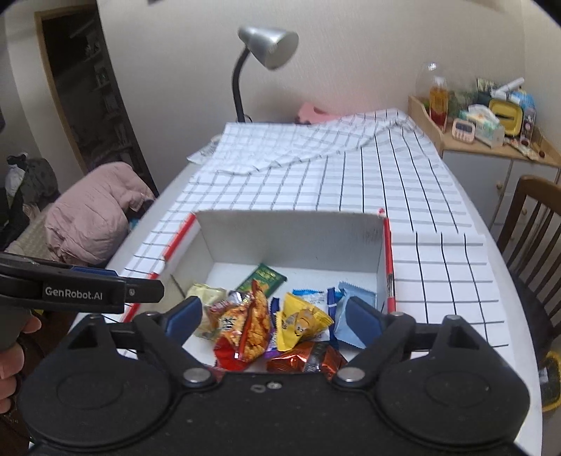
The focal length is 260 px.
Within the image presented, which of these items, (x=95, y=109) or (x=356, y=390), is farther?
(x=95, y=109)

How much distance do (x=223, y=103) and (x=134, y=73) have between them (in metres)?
0.477

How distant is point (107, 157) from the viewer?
2.750 metres

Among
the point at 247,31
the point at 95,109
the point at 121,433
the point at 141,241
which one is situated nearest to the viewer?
the point at 121,433

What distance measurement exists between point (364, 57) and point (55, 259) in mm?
1494

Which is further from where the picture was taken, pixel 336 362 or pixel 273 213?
pixel 273 213

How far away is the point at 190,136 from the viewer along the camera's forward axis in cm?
108.5

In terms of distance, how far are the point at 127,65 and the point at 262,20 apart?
647 millimetres

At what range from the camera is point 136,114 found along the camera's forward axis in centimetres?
103.0

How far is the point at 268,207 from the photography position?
0.549 m

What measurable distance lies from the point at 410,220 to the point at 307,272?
0.229m

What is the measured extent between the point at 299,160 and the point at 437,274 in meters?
0.472

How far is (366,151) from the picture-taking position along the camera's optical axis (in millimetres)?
681

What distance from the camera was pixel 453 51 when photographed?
616mm

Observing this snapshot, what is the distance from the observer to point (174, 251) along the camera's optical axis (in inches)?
13.12

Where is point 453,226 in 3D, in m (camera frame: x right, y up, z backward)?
(0.339, 0.023, -0.414)

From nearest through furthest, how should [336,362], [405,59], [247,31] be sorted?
1. [336,362]
2. [247,31]
3. [405,59]

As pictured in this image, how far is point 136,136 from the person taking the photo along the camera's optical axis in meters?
1.118

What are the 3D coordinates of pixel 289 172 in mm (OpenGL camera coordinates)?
(34, 167, -645)

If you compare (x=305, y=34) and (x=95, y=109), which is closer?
(x=305, y=34)

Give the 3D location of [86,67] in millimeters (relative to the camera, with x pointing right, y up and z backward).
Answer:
(-2329, 2117, -2035)

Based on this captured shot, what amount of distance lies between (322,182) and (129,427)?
1.959 ft

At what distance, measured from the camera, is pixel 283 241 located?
0.379m
